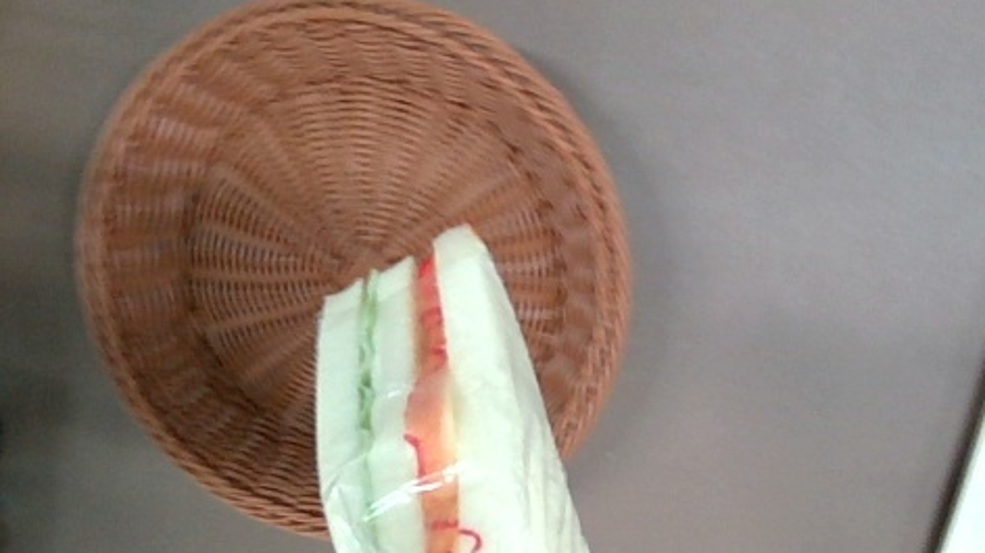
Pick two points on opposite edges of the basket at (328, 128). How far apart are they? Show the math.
Real size ≈ 28.8 cm
Opposite edges: (95, 333), (604, 163)
Size in the image = sqrt((604 - 95)^2 + (333 - 163)^2) = 537 px
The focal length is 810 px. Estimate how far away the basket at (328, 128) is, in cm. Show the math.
Distance = focal length * real size / size in the image = 810 * 28.8 / 537 = 43.4 cm
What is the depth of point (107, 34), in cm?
44.6
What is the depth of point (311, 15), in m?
0.390
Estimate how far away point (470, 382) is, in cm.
16.5
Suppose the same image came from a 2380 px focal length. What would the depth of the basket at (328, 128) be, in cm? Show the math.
Distance = focal length * real size / size in the image = 2380 * 28.8 / 537 = 127.6 cm
